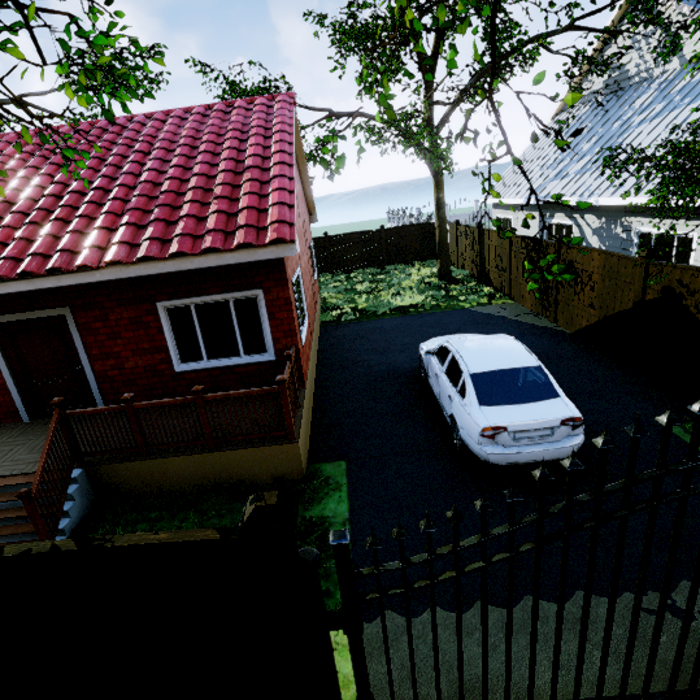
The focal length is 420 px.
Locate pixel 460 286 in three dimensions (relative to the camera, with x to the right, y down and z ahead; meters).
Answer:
(4.58, -2.64, 17.46)

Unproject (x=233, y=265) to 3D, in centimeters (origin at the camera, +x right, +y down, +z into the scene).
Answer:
(-213, -154, 751)

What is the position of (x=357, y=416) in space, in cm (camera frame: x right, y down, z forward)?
(16, 137, 857)

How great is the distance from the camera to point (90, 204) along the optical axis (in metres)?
7.93

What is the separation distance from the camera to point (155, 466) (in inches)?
258

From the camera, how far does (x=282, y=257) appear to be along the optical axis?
24.6 ft

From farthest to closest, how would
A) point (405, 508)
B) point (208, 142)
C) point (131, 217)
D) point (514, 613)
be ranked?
point (208, 142), point (131, 217), point (405, 508), point (514, 613)

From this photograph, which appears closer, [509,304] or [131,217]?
[131,217]

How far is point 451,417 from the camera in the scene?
287 inches

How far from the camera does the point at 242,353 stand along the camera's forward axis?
8100 mm

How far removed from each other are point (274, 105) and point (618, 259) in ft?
29.4

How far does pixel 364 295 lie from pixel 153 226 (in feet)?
38.8

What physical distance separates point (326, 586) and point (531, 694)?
2319 mm

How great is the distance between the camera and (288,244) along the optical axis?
6.83 meters

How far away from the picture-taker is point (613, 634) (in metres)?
4.16

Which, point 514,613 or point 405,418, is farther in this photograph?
point 405,418

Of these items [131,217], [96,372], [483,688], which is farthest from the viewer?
[96,372]

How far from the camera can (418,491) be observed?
20.6ft

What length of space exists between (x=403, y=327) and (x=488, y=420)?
7.88 metres

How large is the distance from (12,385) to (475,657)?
920 cm

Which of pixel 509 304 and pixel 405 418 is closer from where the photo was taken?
pixel 405 418

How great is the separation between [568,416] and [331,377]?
5829mm

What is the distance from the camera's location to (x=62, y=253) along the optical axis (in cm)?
695
